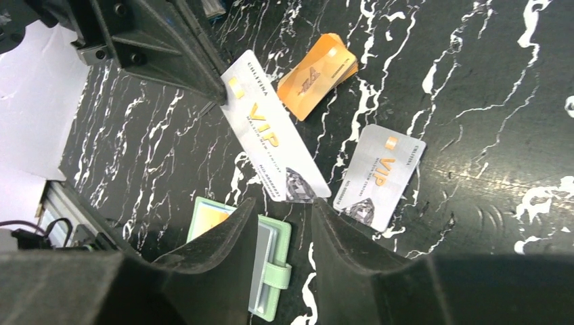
Prompt: Estimate the camera's range to the white card seen at column 256, row 113.
Response: approx. 162 millimetres

Prompt: I need to line up with the white card seen at column 256, row 113. How far sideways?
Response: left 15 millimetres

